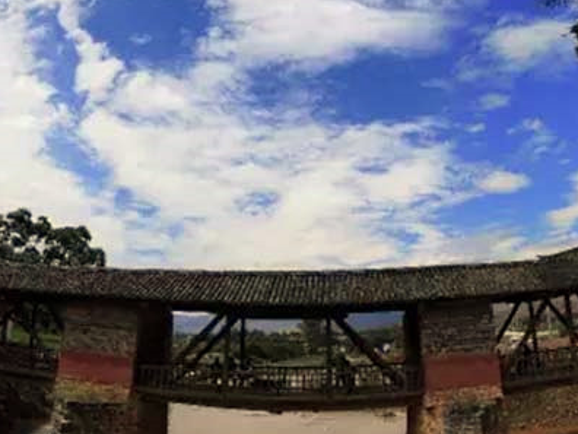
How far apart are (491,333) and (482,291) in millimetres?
1004

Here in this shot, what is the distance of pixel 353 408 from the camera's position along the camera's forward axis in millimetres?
16558

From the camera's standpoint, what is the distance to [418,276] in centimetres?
1705

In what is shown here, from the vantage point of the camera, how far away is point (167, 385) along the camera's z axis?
638 inches

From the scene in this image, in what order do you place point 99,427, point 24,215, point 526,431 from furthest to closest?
point 24,215
point 526,431
point 99,427

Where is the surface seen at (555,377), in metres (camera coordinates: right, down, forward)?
(6.43, 3.88, 17.18)

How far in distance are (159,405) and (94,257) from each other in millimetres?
29581

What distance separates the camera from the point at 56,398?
624 inches

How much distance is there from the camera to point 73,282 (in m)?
16.7

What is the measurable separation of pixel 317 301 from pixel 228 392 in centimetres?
302

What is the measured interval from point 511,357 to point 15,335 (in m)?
25.8

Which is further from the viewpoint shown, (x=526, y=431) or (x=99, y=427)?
(x=526, y=431)

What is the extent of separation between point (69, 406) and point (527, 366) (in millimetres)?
11509

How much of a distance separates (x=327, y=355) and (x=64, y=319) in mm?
6582

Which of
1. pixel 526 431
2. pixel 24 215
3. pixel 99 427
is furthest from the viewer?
pixel 24 215

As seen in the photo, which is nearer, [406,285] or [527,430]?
[406,285]

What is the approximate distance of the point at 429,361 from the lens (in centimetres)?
1622

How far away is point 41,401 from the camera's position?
23.9m

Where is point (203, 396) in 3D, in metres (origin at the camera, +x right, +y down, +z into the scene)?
(-2.06, 4.24, 16.08)

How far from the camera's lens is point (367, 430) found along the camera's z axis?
2685cm

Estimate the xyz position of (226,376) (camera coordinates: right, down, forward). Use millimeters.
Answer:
(-1534, 3819, 16363)

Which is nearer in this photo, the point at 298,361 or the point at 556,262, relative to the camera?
the point at 556,262

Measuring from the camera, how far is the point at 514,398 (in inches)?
945
